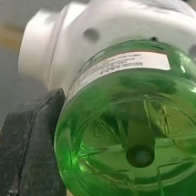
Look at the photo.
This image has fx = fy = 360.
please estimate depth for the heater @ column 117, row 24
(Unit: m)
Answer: 0.120 metres
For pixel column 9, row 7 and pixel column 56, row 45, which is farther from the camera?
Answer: pixel column 9, row 7
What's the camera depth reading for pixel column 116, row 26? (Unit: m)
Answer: 0.121 metres
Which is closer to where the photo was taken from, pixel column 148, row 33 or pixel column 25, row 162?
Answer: pixel column 25, row 162
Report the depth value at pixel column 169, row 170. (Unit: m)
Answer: 0.093 metres
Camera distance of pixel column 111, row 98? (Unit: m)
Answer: 0.088 metres
